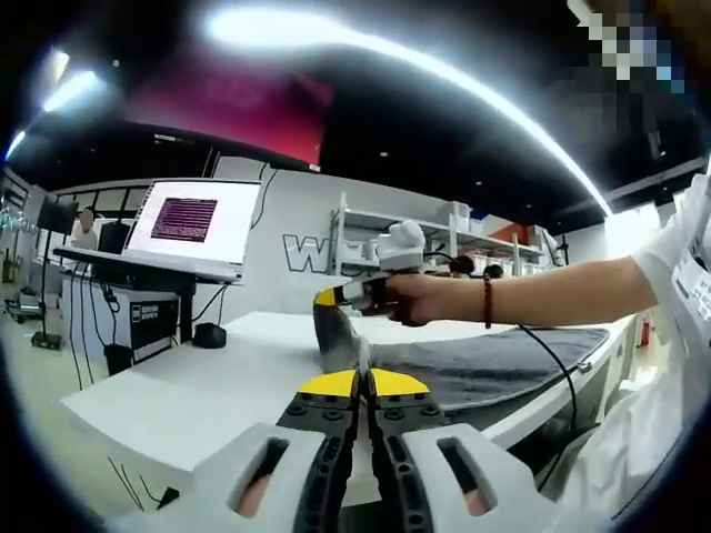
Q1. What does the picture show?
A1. A fisheye view of a workspace where a person's arm holds a yellow-tipped gripper at a grey cloth on a white table, with another yellow-tipped gripper in the foreground.

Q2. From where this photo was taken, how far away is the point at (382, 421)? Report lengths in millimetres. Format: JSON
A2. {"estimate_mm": 66}

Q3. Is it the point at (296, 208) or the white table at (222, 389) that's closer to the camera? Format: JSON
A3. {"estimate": "white table at (222, 389)"}

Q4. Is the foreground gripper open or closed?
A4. The gripper is closed, or very nearly so.

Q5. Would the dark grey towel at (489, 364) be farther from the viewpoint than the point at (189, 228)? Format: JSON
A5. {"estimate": false}

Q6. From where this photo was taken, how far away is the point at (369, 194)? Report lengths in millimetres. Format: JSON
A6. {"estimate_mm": 3355}

